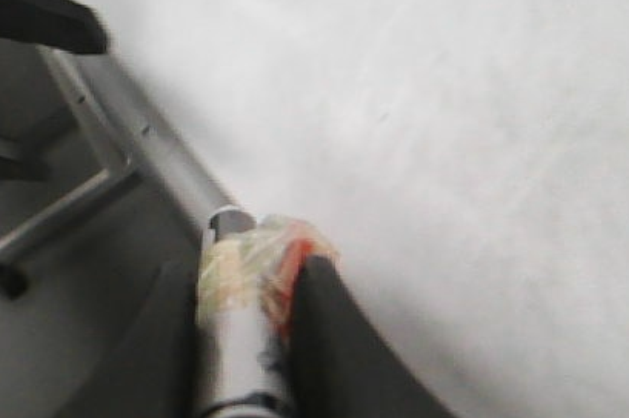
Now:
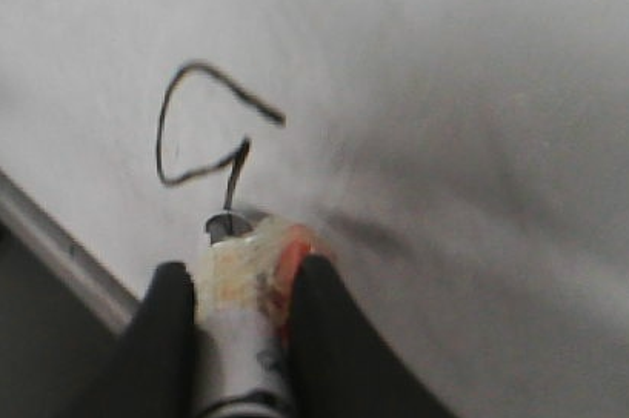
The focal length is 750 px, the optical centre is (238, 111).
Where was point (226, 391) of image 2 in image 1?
moved
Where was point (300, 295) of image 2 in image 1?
on the gripper
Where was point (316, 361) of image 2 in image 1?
on the gripper
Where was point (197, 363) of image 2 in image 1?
on the gripper
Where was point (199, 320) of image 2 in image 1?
on the gripper
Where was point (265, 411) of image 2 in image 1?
on the gripper
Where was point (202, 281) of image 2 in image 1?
on the gripper
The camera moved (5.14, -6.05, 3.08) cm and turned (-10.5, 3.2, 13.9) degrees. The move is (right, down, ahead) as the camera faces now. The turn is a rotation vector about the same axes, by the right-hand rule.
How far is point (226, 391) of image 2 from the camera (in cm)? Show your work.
Same point in image 1: it moved, so can't triangulate
Depth ≈ 8.4 cm
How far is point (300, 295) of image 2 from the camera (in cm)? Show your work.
Same point in image 1: it moves with the camera, so can't triangulate
Depth ≈ 9.9 cm
